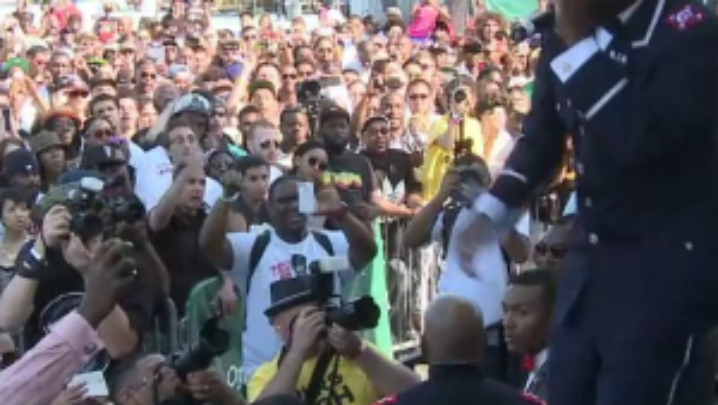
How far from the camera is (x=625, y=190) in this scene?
345 cm

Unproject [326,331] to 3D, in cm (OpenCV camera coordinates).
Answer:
(-10, 41, 489)

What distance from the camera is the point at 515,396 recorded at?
14.7ft

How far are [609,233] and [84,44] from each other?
16.4 m

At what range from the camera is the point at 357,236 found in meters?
7.30

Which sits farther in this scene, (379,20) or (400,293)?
(379,20)

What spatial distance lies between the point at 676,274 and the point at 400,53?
13.0 m

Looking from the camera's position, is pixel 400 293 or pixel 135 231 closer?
pixel 135 231

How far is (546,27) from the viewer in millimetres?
3574

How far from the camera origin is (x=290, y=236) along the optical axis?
23.6 feet

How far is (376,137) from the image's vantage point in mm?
10376

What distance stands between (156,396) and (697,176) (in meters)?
2.06

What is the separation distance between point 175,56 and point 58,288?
32.5ft

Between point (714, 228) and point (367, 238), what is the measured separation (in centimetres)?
393

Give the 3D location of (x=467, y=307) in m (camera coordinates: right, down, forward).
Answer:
(0.31, 0.30, 4.50)

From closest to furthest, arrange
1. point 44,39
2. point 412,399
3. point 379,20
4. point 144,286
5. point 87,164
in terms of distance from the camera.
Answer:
point 412,399 < point 144,286 < point 87,164 < point 44,39 < point 379,20

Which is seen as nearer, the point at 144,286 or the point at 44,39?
the point at 144,286

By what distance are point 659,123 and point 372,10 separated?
26.5 m

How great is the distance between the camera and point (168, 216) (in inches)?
291

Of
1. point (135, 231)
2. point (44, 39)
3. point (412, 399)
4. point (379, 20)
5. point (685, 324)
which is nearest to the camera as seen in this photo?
point (685, 324)

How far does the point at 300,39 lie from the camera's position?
18.5 meters

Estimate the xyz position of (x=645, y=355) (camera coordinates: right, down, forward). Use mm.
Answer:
(618, 332, 3417)

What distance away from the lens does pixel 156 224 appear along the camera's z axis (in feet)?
24.1
